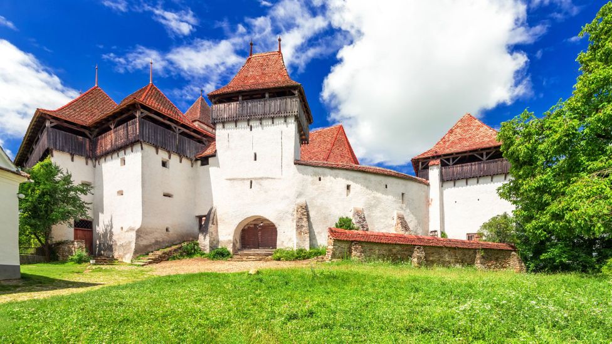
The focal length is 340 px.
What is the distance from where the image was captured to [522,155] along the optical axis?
1260 centimetres

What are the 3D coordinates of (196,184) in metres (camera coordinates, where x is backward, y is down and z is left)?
(-22.20, 0.82, 7.11)

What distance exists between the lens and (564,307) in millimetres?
6418

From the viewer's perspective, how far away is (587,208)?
365 inches

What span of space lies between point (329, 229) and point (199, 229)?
11571 mm

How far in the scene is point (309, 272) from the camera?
10.3 meters

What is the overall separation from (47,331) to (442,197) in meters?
22.6

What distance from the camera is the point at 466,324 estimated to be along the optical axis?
5.43 m

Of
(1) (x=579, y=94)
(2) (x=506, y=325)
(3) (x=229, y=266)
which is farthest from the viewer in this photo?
(3) (x=229, y=266)

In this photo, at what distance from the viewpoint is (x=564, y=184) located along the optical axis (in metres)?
11.2

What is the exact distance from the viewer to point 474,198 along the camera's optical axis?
22562mm

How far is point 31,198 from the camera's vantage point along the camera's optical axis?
56.5 ft

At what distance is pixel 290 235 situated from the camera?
63.2ft

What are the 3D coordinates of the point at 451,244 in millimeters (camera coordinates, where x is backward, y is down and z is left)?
(-13750, 2903, -5844)

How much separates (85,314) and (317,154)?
20093 mm

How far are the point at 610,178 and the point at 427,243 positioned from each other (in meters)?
6.01

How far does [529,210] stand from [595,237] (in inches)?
89.4

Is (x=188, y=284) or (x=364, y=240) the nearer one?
(x=188, y=284)

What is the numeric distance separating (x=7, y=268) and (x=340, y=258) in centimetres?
1086

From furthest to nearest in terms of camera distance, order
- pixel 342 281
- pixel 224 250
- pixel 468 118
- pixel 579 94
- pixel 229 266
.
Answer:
pixel 468 118
pixel 224 250
pixel 229 266
pixel 579 94
pixel 342 281

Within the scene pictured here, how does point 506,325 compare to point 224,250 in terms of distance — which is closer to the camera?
point 506,325

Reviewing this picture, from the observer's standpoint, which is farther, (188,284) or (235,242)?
(235,242)

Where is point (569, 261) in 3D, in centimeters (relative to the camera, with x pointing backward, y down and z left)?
(-1285, 337, -992)
